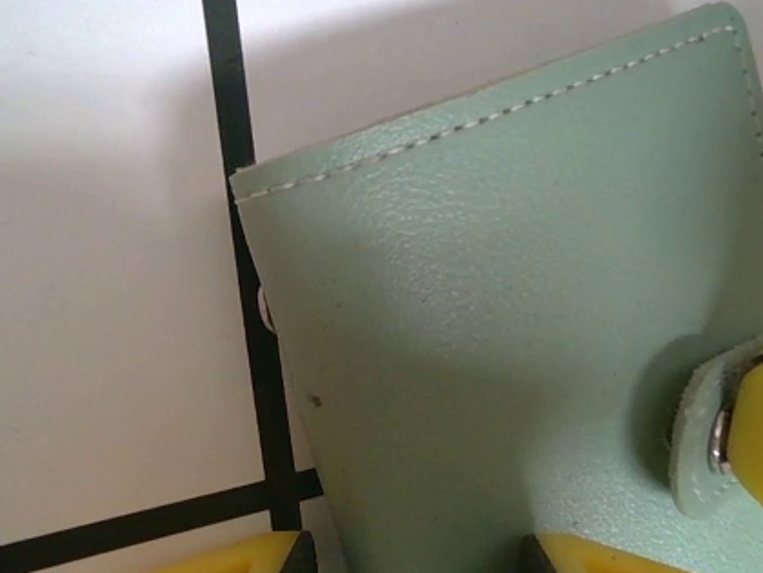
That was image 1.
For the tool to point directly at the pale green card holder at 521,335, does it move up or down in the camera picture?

up

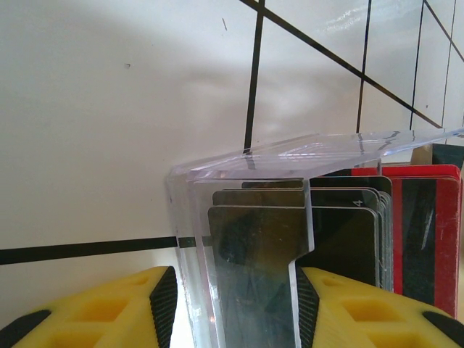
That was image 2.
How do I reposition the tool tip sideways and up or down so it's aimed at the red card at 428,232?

0.073 meters right and 0.005 meters up

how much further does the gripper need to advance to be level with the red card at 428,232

0.019 meters

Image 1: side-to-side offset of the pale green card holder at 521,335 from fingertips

0.012 meters right

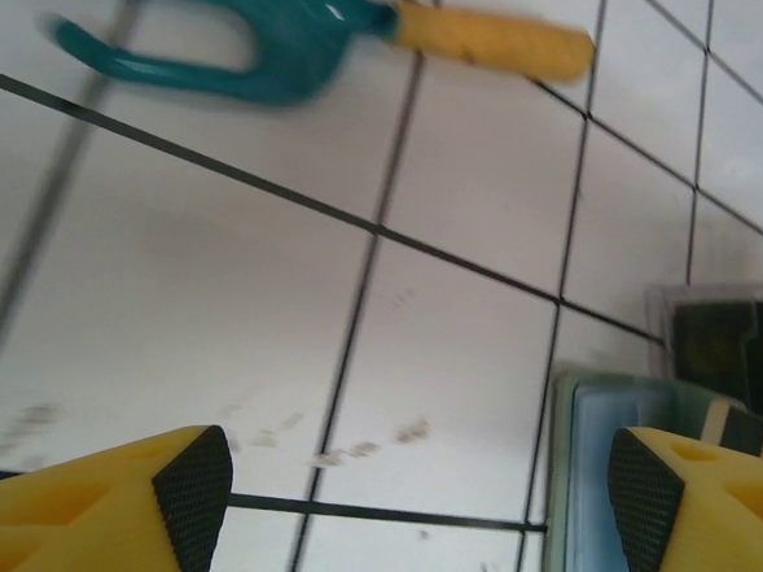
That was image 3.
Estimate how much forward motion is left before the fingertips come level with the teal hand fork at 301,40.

0.124 meters

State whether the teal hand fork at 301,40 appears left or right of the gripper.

left

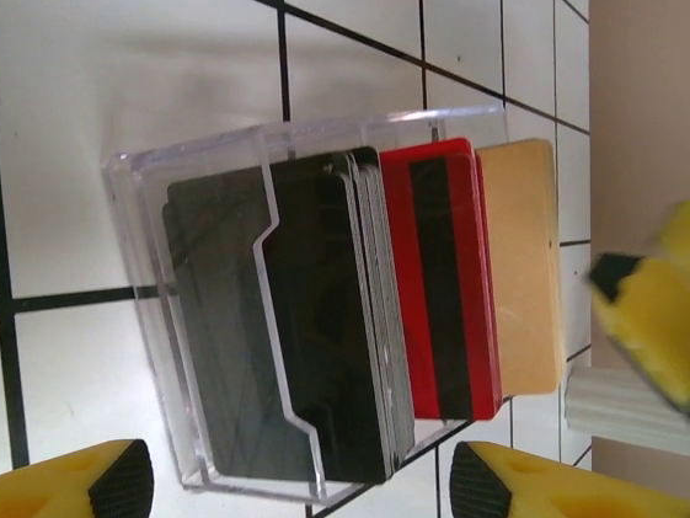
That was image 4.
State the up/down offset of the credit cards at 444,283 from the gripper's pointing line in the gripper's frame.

0.003 meters up

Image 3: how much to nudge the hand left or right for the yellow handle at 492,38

0.031 meters right

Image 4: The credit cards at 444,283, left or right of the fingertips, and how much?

0.047 meters right

